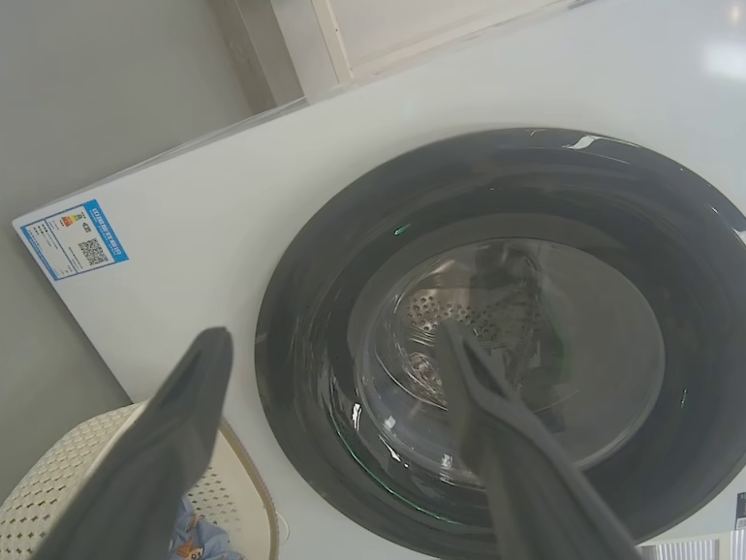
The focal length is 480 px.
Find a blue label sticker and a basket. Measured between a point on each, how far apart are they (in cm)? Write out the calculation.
Blue label sticker: at (73, 239), depth ≈ 48.8 cm
Basket: at (228, 496), depth ≈ 61.8 cm
Difference across the image ≈ 34.6 cm
Depth difference = 61.8 - 48.8 = 13.0 cm
Straight-line distance = √(difference across the image² + depth difference²) = √(34.6² + 13.0²) = 37.0 cm
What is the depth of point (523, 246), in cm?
44.4
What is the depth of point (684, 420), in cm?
44.7
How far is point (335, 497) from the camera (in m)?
0.545
